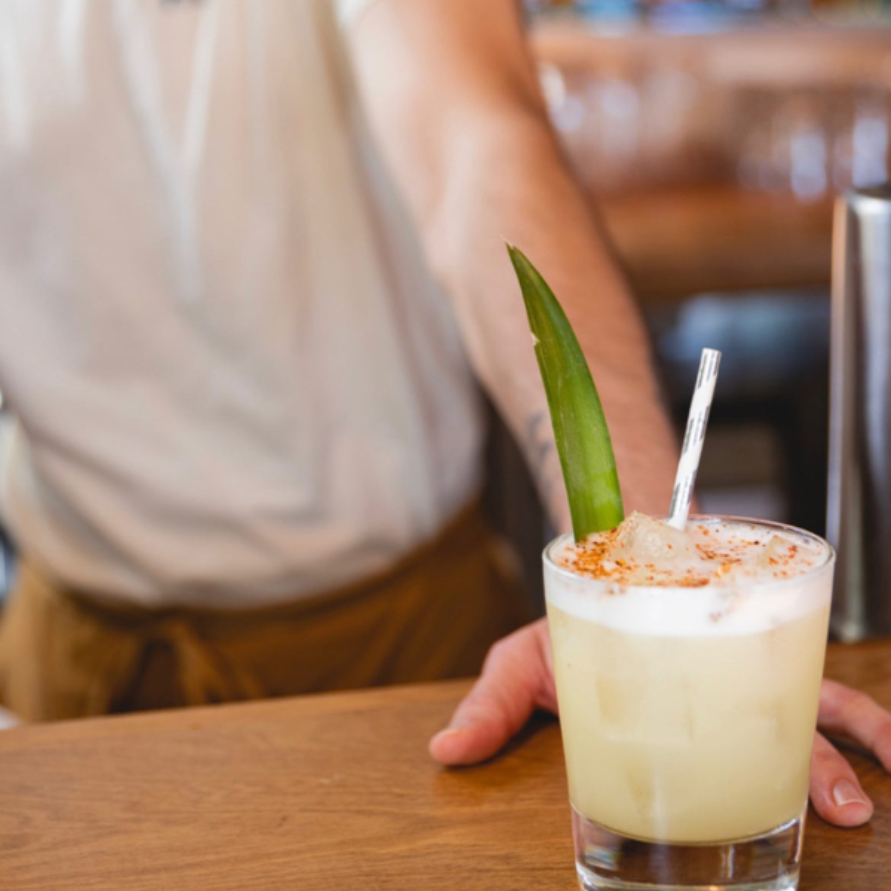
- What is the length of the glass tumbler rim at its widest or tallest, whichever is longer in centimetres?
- approximately 8.9 centimeters
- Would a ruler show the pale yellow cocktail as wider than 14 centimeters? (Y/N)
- N
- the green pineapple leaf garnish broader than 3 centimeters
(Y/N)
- N
